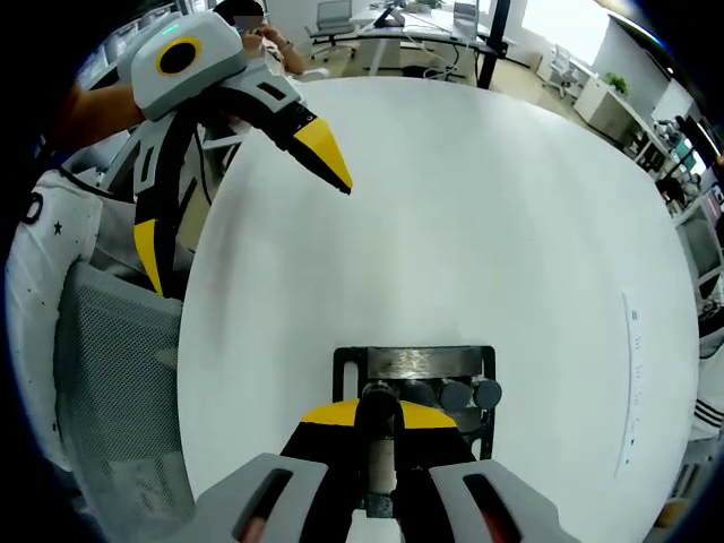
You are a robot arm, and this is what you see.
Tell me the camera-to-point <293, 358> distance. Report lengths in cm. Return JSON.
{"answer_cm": 19.4}

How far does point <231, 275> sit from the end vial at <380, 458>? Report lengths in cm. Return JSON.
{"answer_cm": 22.0}

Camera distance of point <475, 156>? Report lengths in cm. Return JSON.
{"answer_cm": 26.5}

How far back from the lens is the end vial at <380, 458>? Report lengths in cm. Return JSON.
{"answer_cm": 14.5}

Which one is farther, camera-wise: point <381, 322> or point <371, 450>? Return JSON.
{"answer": "point <381, 322>"}

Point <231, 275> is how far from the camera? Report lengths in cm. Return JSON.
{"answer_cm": 21.9}

